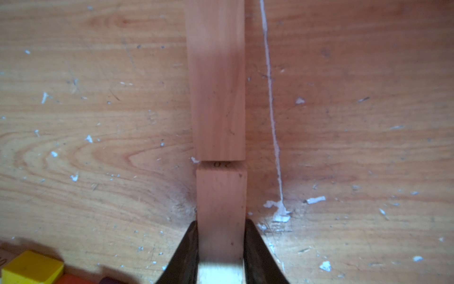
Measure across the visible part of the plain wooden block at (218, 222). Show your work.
True size ≈ 2.5 cm
Opposite edges: (197, 223), (245, 222)
Size in the image = √((245 − 197)² + (223 − 222)²) = 48 px
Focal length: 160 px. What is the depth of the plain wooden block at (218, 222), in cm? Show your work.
Depth = focal length × true size ÷ size in the image = 160 × 2.5 ÷ 48 = 8.3 cm
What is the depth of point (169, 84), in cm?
8.4
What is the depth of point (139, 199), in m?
0.100
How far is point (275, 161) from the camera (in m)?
0.088
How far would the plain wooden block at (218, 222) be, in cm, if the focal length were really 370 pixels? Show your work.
Depth = focal length × true size ÷ size in the image = 370 × 2.5 ÷ 48 = 19.3 cm
